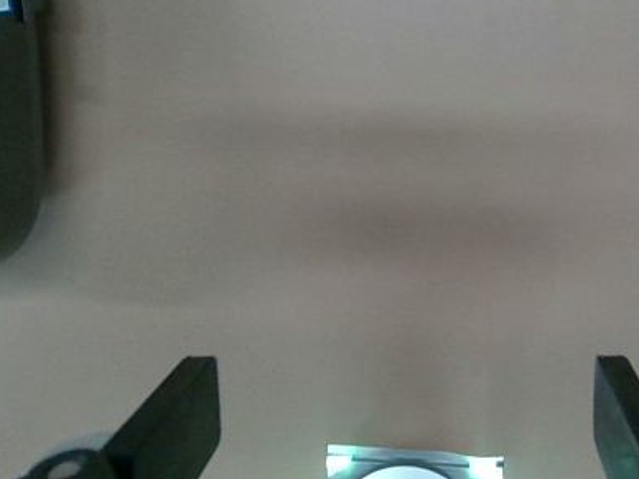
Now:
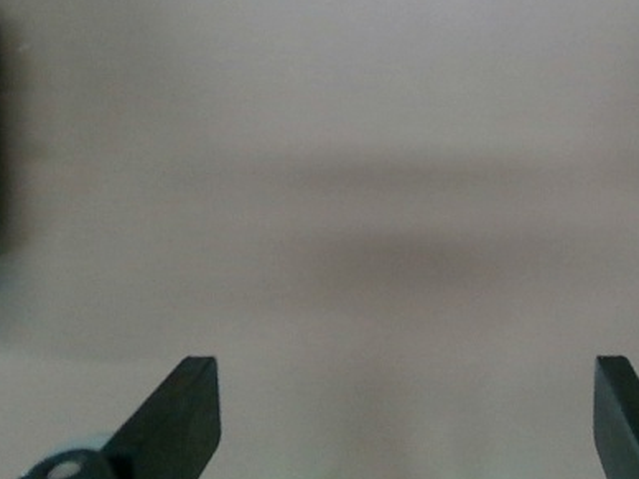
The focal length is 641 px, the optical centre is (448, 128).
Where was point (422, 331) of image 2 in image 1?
[466, 287]
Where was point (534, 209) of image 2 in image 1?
[585, 171]
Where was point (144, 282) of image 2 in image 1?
[191, 229]
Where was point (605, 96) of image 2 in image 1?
out of view
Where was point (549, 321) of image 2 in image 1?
[592, 282]
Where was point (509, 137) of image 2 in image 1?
[565, 97]
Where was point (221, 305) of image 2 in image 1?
[267, 254]
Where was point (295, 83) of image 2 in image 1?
[351, 34]
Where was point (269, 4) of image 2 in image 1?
out of view
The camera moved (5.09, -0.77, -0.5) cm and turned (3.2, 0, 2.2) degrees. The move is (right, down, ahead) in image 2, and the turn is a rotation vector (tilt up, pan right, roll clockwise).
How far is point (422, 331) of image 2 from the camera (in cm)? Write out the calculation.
Match in image 1: (466, 287)
Lens distortion: small
Without the rotation = (466, 287) rotated by (-3.2, 0, -2.2) degrees = (473, 325)
Parallax in x = 473 - 422 = 51 px
Pixels from centre = 473 - 448 = 25 px
Depth = (focal length * move right - pixels from centre * move ahead) / parallax = (641 * 5.09 - 25 * (-0.5)) / 51 = (3262.69 - (-12.5)) / 51 = 3275.19 / 51 = 64.2 cm
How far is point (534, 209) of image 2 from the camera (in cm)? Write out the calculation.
Match in image 1: (585, 171)
Lens distortion: small
Without the rotation = (585, 171) rotated by (-3.2, 0, -2.2) degrees = (588, 202)
Parallax in x = 588 - 534 = 54 px
Pixels from centre = 588 - 448 = 140 px
Depth = (focal length * move right - pixels from centre * move ahead) / parallax = (641 * 5.09 - 140 * (-0.5)) / 54 = (3262.69 - (-70)) / 54 = 3332.69 / 54 = 61.7 cm
